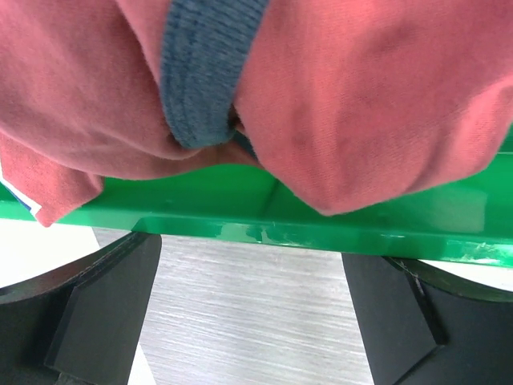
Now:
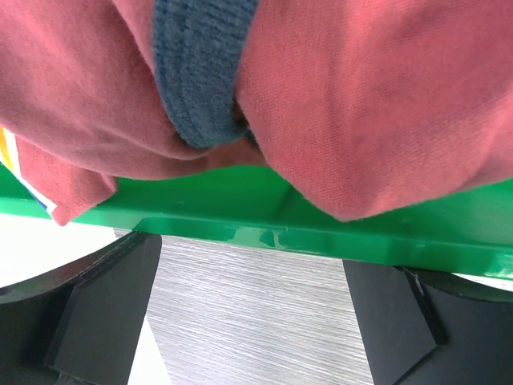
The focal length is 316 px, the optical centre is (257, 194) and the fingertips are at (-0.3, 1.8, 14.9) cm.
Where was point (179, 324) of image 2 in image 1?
[160, 310]
